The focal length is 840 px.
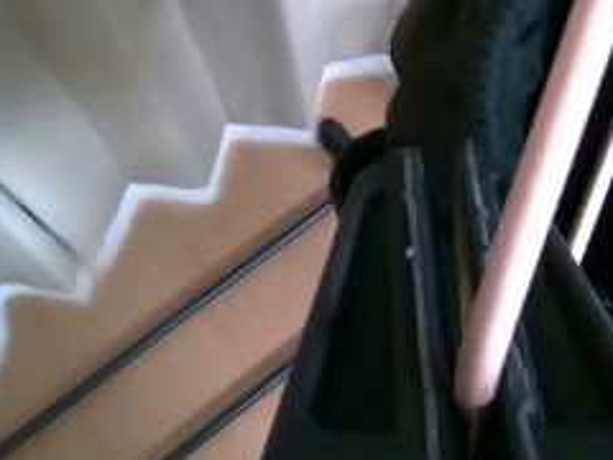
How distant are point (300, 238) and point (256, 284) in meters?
0.10

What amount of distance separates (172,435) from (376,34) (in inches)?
28.17

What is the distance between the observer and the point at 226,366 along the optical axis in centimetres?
127.2

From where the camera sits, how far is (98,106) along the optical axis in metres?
1.11

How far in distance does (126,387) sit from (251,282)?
0.795ft

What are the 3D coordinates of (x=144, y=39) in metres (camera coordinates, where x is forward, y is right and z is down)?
(1.024, -0.195, -0.231)

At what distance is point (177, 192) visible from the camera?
54.01 inches

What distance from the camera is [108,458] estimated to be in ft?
4.07

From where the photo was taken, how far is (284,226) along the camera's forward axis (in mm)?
1348

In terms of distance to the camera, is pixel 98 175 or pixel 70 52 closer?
pixel 70 52

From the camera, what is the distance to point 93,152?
1.19 meters

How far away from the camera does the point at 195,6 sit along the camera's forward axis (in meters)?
1.10

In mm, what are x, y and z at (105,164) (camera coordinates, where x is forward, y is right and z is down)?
(1238, -289, -96)

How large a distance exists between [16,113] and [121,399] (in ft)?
1.57

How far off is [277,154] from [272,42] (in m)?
0.27

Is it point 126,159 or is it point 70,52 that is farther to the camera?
point 126,159

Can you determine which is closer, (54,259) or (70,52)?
(70,52)

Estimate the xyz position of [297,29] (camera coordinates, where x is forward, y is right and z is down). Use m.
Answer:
(1.210, -0.012, -0.292)

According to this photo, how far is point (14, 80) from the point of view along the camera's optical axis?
0.97 metres

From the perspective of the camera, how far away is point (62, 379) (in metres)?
1.29

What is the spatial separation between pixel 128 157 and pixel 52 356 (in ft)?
1.09
